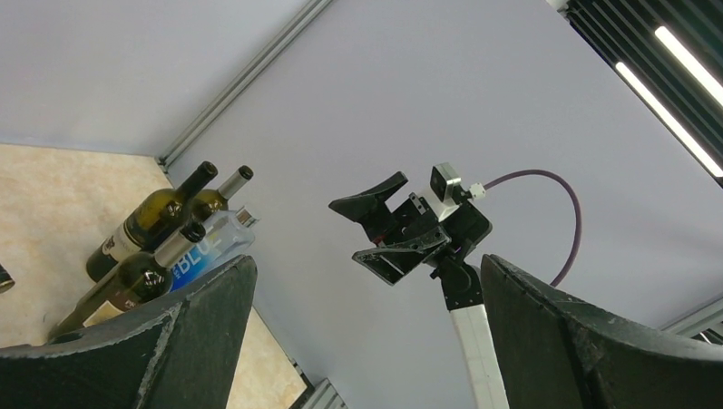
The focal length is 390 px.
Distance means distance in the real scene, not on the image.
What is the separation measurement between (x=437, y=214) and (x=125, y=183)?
72.3 centimetres

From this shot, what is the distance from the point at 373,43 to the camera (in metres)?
0.923

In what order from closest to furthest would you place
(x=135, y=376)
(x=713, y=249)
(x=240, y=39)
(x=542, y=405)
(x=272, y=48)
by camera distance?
(x=135, y=376) → (x=542, y=405) → (x=713, y=249) → (x=240, y=39) → (x=272, y=48)

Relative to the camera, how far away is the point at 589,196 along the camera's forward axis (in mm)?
802

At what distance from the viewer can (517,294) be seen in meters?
0.110

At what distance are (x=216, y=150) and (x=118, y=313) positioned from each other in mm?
623

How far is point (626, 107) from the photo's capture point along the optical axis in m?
0.777

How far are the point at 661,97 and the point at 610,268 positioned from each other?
106.83 inches

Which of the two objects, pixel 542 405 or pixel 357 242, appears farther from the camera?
pixel 357 242

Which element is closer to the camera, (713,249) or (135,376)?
(135,376)

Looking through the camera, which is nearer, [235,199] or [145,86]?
[145,86]

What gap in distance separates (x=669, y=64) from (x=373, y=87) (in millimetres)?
2522

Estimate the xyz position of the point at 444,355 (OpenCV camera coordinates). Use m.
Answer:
(0.191, 0.349, 0.900)

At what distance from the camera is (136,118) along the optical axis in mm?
895

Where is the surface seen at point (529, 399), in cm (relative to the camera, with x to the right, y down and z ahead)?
(4.5, 5.2, 10.2)

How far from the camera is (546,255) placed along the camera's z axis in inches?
32.56

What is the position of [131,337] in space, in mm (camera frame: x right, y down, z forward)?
(-42, 24, 71)

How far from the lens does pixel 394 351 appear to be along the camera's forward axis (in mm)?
934

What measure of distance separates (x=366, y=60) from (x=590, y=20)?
2.938m

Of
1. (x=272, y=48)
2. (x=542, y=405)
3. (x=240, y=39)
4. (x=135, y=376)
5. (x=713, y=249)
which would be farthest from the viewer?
(x=272, y=48)

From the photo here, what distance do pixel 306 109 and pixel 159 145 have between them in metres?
0.404

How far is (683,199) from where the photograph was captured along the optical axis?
0.754 metres

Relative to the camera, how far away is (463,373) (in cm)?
88.8
